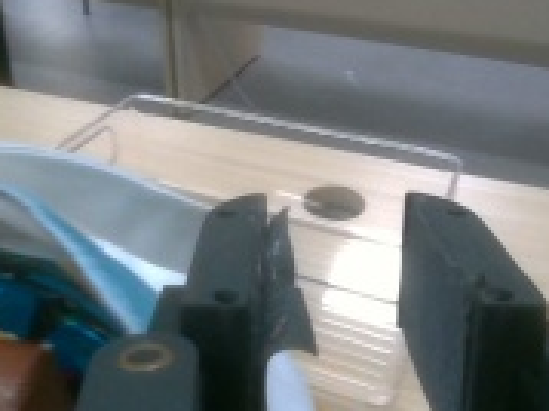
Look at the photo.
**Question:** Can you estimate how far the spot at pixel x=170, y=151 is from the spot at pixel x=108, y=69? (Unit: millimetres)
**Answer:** 1796 mm

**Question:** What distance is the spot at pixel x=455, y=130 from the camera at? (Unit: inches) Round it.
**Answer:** 79 in

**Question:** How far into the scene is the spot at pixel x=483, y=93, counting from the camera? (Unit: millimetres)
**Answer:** 2212 mm

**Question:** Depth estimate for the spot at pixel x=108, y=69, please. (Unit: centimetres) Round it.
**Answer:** 228 cm

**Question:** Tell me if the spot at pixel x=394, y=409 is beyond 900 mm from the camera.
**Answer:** no

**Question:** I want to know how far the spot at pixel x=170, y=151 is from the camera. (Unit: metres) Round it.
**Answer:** 0.60 m

